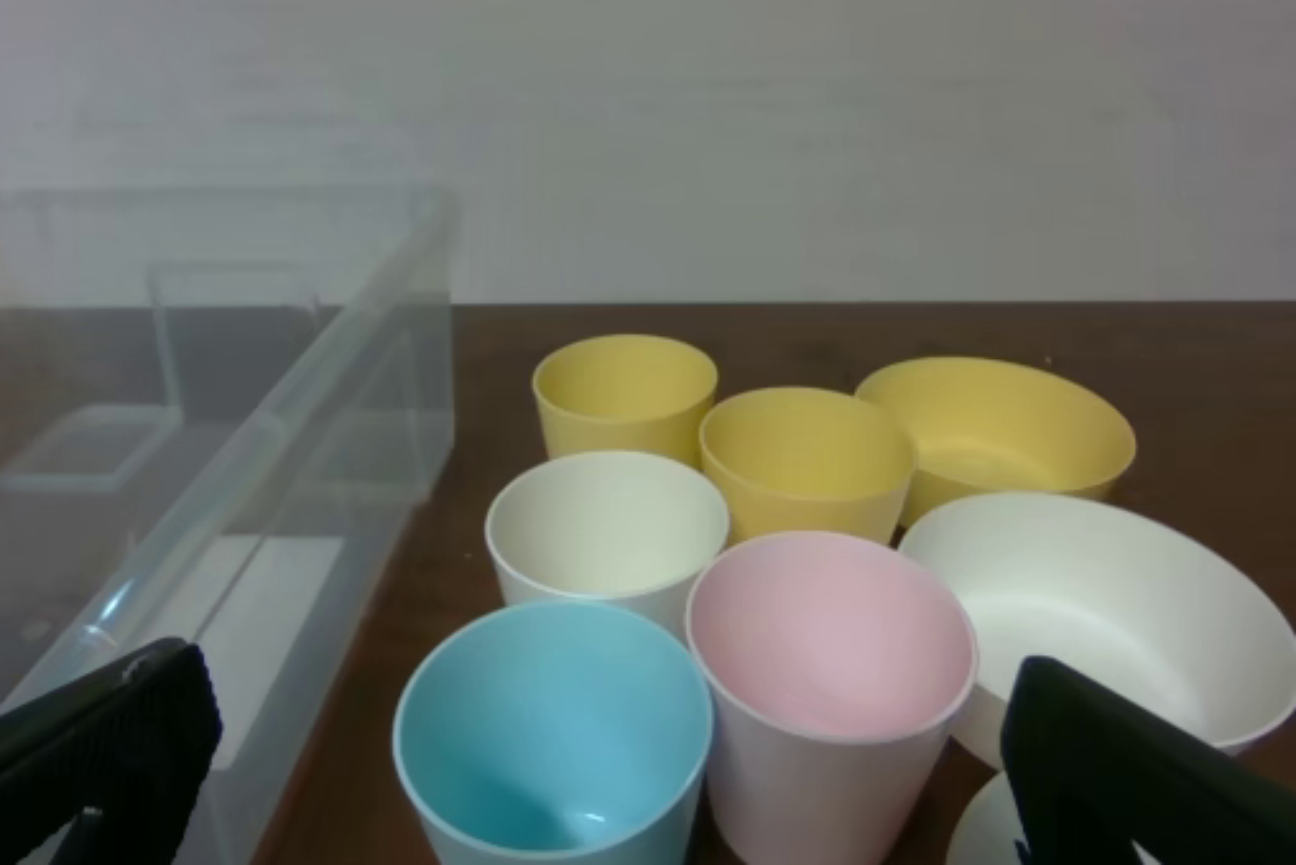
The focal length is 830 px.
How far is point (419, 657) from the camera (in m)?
0.328
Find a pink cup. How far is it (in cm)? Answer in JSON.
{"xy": [835, 649], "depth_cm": 26.1}
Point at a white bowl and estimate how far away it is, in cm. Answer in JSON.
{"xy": [1090, 588], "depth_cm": 32.2}
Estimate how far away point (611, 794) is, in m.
0.255
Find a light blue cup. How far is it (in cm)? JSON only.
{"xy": [557, 700], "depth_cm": 24.4}
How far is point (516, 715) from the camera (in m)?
0.241
